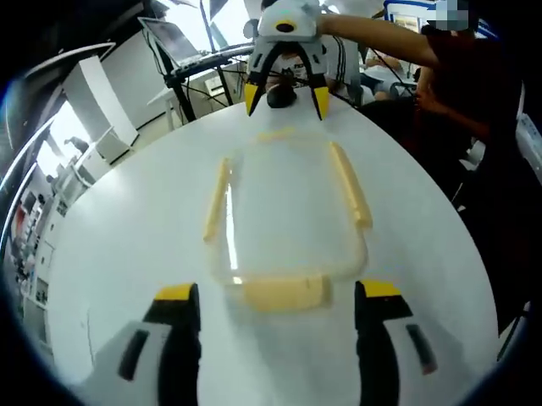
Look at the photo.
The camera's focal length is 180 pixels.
- Along the viewing direction, how far away is the point at (239, 222)?
- 7 inches
- I want to know how far the point at (237, 203) is from the camera.
- 8 inches
- what is distance of the point at (243, 122) to the camera
- 13 inches
- How far back from the point at (219, 228) is the point at (341, 123) along the optical axis?
- 3 inches
- depth of the point at (311, 353)
- 4 inches
